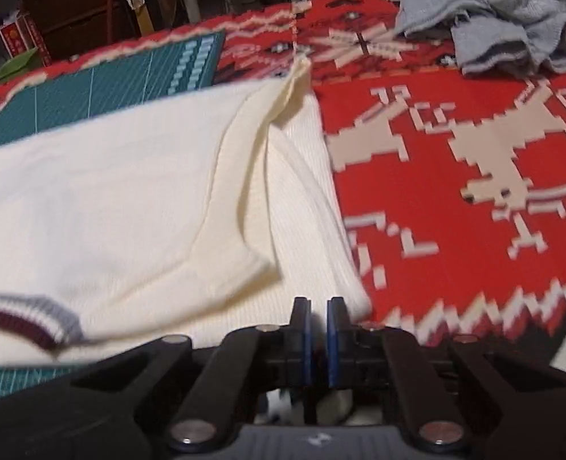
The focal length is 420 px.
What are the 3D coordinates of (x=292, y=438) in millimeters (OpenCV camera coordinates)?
(1, 31, 57)

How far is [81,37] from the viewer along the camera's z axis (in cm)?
159.4

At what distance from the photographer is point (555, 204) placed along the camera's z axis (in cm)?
19.1

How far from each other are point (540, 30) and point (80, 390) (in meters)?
0.366

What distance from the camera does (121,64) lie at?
0.434 metres

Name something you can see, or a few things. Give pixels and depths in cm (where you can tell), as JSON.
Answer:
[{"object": "red patterned blanket", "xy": [534, 173], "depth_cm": 20.7}, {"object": "grey garment", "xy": [500, 19]}]

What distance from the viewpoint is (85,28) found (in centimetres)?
156.4

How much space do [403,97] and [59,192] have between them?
246 millimetres

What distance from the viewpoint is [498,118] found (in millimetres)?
244

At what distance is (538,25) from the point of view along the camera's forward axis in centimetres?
26.9

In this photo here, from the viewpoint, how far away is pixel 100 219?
0.755ft

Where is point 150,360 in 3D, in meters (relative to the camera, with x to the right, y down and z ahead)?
(-0.028, 0.027, 0.082)

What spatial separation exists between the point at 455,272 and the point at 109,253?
17.2cm

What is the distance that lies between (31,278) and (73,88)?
29.6 cm

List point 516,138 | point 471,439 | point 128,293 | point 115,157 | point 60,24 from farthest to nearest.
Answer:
1. point 60,24
2. point 115,157
3. point 516,138
4. point 128,293
5. point 471,439

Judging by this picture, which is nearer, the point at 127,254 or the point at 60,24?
the point at 127,254

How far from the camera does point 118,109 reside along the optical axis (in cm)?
35.3

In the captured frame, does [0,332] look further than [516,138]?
No
